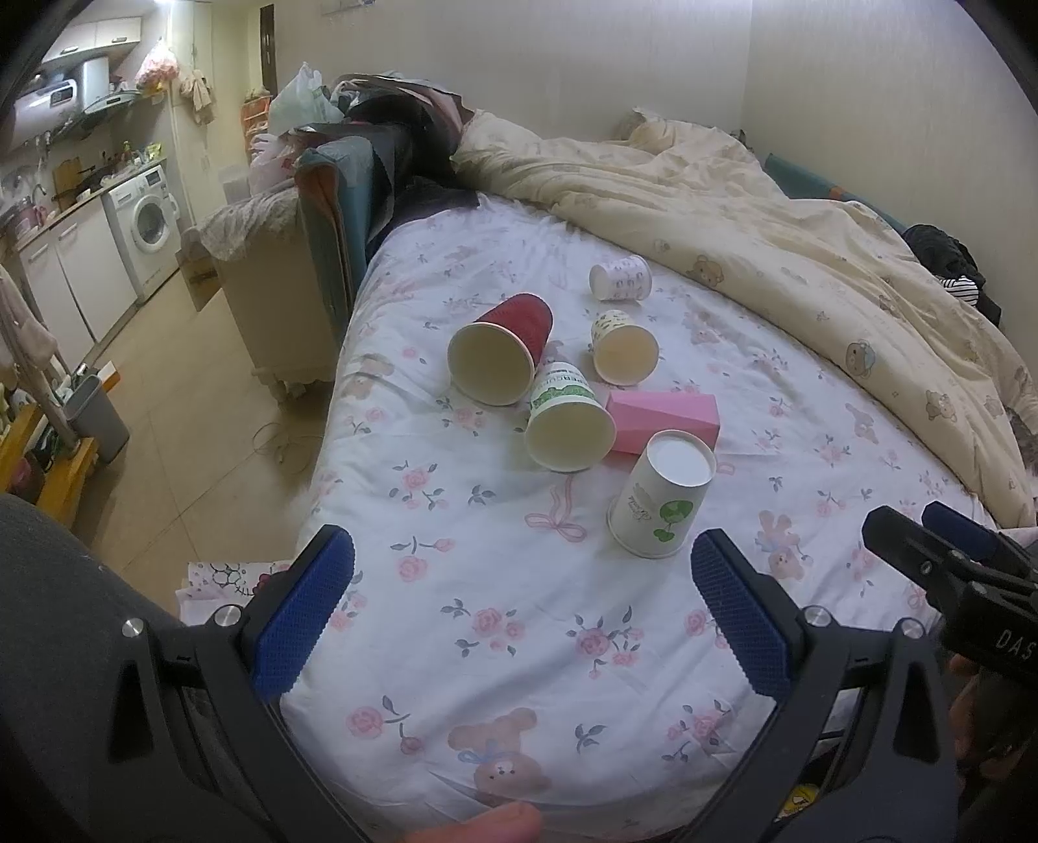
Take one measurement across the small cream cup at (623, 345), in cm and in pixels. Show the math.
Physical span: about 6.8 cm
Endpoints: (600, 377), (638, 325)
Span in pixels = sqrt((638 - 600)^2 + (377 - 325)^2) = 64 px
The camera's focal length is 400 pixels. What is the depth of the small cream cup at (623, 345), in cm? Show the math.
Distance = focal length * physical span / span in pixels = 400 * 6.8 / 64 = 42.5 cm
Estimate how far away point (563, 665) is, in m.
0.218
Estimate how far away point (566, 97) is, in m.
1.235
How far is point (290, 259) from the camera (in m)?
0.667
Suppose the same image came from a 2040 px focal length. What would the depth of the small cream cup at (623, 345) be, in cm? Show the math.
Distance = focal length * physical span / span in pixels = 2040 * 6.8 / 64 = 216.8 cm
